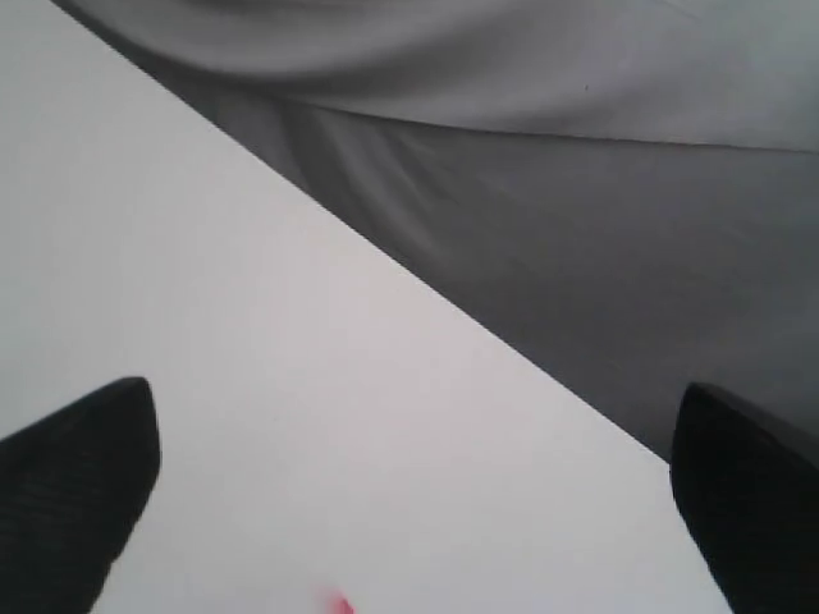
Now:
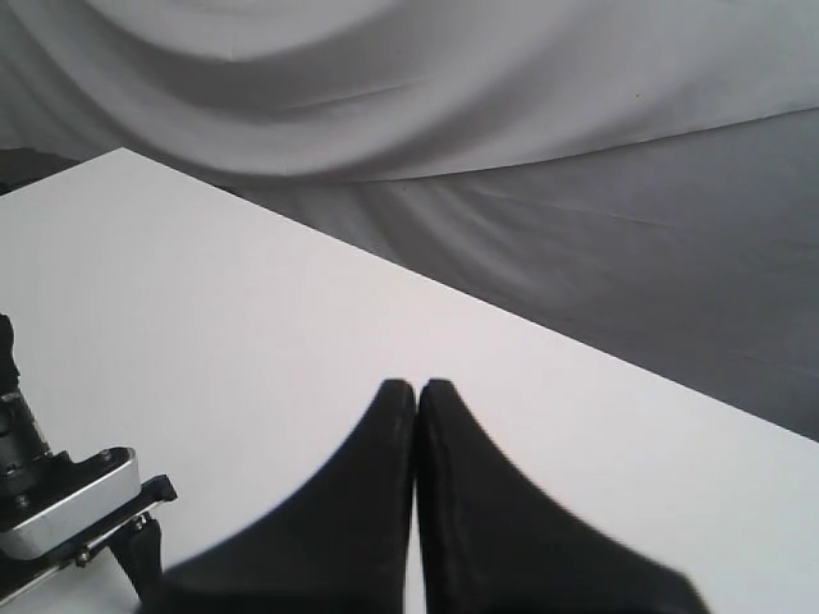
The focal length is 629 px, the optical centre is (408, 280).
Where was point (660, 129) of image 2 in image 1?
[597, 129]
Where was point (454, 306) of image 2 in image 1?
[357, 251]
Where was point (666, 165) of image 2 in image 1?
[592, 166]
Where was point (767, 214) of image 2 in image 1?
[669, 237]
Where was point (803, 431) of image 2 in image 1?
[643, 443]
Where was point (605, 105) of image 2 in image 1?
[553, 90]
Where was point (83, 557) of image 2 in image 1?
out of view
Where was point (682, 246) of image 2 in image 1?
[585, 248]
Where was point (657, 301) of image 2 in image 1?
[548, 294]
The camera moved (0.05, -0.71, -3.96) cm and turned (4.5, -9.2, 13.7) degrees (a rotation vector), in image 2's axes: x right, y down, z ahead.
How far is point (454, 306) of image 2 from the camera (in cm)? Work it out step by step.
Match in image 1: (357, 251)
Lens distortion: small
With the camera's turn undone = (357, 251) rotated by (-4.5, 9.2, -13.7) degrees = (458, 301)
Shift in y = 301 - 306 = -5 px, too small to triangulate
Depth ≈ 71.9 cm
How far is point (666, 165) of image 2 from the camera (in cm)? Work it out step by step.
Match in image 1: (592, 166)
Lens distortion: small
With the camera's turn undone = (592, 166) rotated by (-4.5, 9.2, -13.7) degrees = (675, 157)
Shift in x = 675 - 666 = 9 px, too small to triangulate
Depth ≈ 105.9 cm
